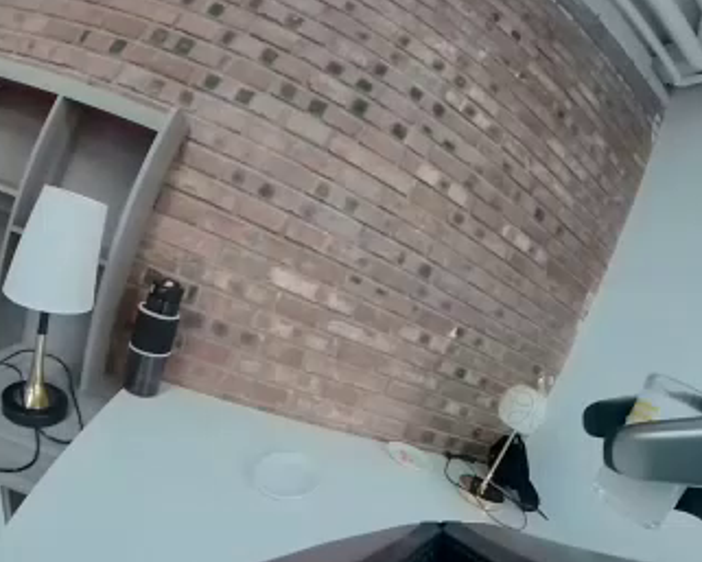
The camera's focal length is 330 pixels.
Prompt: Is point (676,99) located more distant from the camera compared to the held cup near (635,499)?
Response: yep

